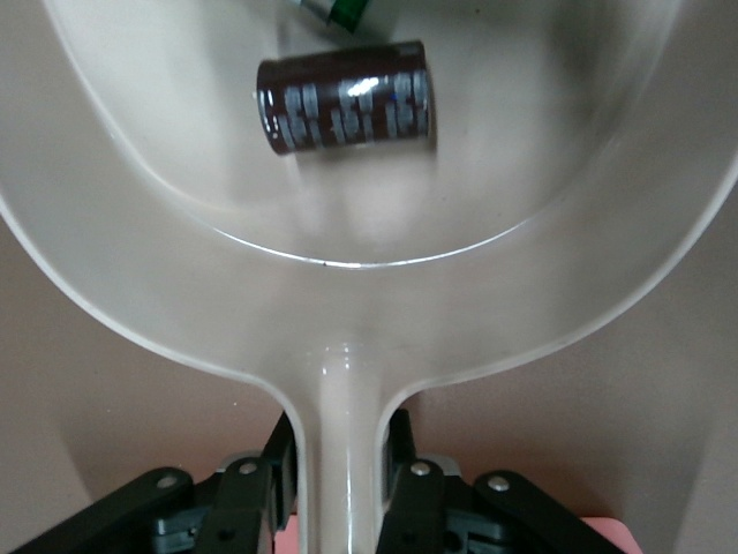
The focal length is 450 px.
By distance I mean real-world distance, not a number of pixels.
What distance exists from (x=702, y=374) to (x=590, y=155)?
12.0cm

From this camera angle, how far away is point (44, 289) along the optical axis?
0.665 feet

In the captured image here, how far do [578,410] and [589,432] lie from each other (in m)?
0.015

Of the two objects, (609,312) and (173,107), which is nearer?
(609,312)

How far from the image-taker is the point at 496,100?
0.491ft

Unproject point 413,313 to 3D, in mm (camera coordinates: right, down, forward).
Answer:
(14, 11, 154)

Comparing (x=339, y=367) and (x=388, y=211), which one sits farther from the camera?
(x=388, y=211)

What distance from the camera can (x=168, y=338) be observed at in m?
0.131

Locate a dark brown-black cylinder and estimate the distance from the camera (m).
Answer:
(347, 97), 0.138 m

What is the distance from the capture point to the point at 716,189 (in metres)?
0.105

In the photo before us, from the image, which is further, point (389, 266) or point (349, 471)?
point (389, 266)

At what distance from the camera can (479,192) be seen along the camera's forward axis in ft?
0.528

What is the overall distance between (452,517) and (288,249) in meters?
0.111

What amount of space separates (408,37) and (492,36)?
1.06 inches

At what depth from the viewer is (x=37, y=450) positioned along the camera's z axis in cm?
24.8

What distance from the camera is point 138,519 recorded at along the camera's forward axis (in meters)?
0.097

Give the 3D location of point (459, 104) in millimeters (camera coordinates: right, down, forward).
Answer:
(30, -60, 151)

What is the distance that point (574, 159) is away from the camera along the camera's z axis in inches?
5.98
